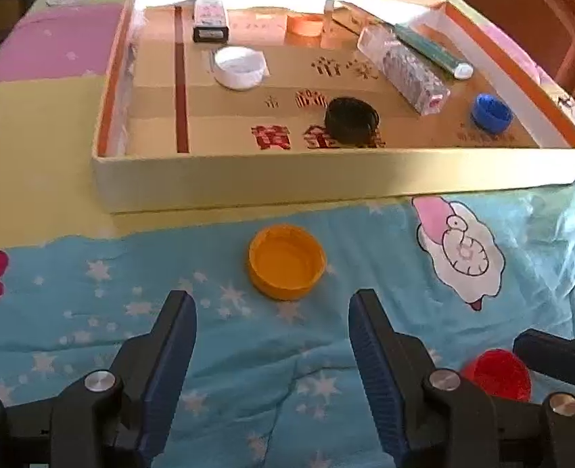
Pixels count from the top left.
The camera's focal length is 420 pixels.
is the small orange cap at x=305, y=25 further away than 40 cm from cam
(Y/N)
N.
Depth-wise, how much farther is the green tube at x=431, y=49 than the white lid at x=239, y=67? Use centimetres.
7.2
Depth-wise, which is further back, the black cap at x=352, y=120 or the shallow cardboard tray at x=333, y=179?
black cap
